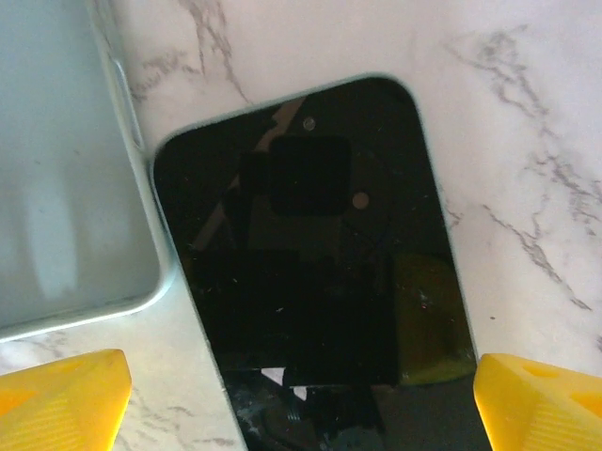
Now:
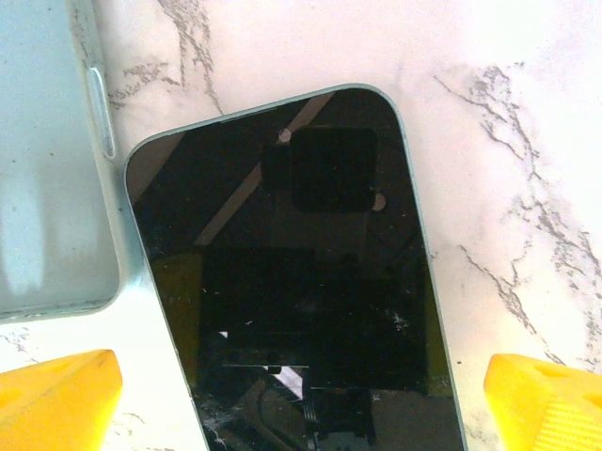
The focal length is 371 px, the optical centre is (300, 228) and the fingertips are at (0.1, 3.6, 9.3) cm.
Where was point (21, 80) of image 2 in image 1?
[42, 81]
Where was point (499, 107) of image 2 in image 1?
[507, 69]
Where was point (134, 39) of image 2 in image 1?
[152, 32]
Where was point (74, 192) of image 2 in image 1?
[104, 189]
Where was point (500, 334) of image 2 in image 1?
[527, 287]
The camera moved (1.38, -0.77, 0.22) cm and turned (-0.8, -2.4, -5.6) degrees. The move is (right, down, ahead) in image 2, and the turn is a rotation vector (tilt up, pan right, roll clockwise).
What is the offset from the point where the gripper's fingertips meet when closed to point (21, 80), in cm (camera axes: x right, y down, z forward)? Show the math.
Same point in image 1: (42, 81)
Lens distortion: small
Without the rotation = (42, 81) rotated by (0.8, 2.4, 5.6) degrees = (78, 56)
Shift in x = 78 - 21 = 57 px
Pixels from centre = 78 - 300 = -222 px
Depth = (focal length * move right - pixels from centre * move ahead) / shift = (371 * 1.38 - (-222) * 0.22) / 57 = (511.98 - (-48.84)) / 57 = 560.82 / 57 = 9.8 cm
Right of the camera = (x - centre x) * depth / focal length = (21 - 300) * 9.8 / 371 = -7.4 cm
Down from the camera = (y - centre y) * depth / focal length = (80 - 228) * 9.8 / 371 = -3.9 cm
From the fingertips = (right, down, depth) - fingertips = (-7.4, -3.9, 9.8) - (0.1, 3.6, 9.3) = (-7.5, -7.5, 0.5) cm
Between the fingers? no
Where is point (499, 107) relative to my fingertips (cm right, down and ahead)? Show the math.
Same point in image 1: (507, 69)
Lens distortion: small
Without the rotation = (507, 69) rotated by (0.8, 2.4, 5.6) degrees = (545, 81)
Shift in x = 545 - 499 = 46 px
Pixels from centre = 545 - 300 = 245 px
Depth = (focal length * move right - pixels from centre * move ahead) / shift = (371 * 1.38 - 245 * 0.22) / 46 = (511.98 - 53.9) / 46 = 458.08 / 46 = 10.0 cm
Right of the camera = (x - centre x) * depth / focal length = (499 - 300) * 10.0 / 371 = 5.4 cm
Down from the camera = (y - centre y) * depth / focal length = (107 - 228) * 10.0 / 371 = -3.3 cm
From the fingertips = (right, down, depth) - fingertips = (5.4, -3.3, 10.0) - (0.1, 3.6, 9.3) = (5.3, -6.9, 0.7) cm
Between the fingers? no
